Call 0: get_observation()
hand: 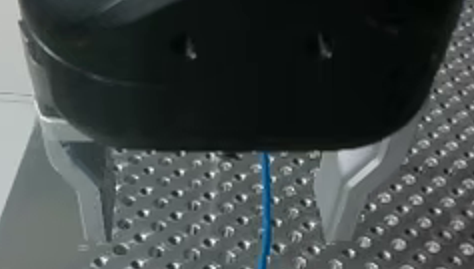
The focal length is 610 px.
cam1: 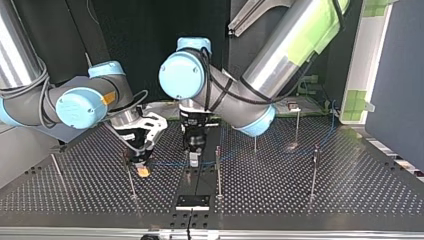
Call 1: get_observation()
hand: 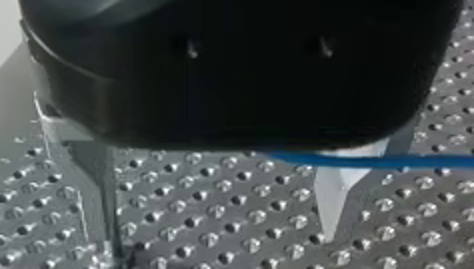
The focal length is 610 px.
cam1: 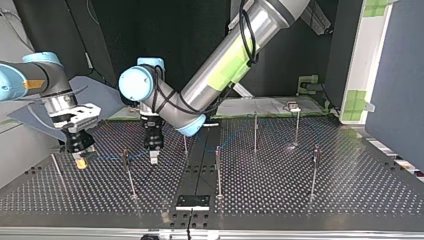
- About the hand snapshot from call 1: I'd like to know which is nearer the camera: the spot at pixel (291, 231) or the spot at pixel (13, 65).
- the spot at pixel (291, 231)
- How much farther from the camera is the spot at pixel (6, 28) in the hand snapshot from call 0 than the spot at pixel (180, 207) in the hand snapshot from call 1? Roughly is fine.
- 45 inches
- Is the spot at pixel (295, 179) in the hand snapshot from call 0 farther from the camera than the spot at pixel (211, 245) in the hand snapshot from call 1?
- yep
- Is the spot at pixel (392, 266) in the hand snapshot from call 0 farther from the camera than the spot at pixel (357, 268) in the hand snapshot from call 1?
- yep
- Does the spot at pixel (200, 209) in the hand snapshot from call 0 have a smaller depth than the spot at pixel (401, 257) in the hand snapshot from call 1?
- nope
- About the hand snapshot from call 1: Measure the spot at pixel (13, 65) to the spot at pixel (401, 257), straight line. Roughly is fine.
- 11 inches
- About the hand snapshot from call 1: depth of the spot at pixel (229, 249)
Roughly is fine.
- 11 inches
